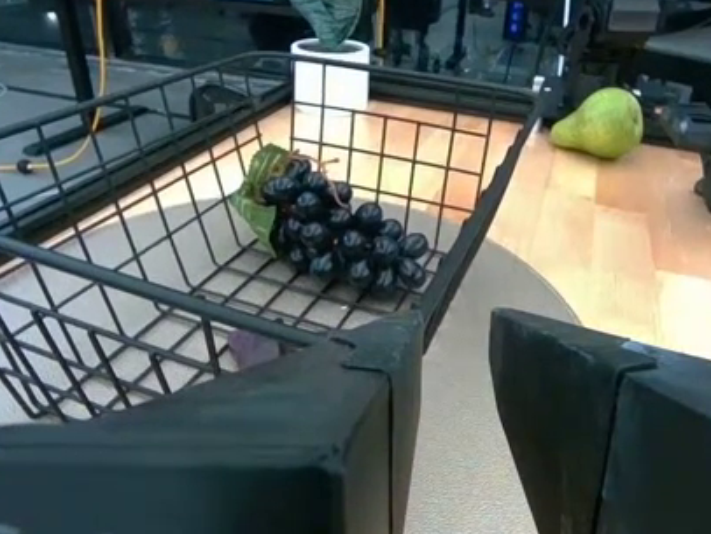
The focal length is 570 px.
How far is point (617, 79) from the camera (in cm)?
67.9
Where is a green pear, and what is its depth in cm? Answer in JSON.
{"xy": [598, 128], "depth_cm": 64.1}
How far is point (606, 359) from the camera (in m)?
0.065
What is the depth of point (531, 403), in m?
0.085
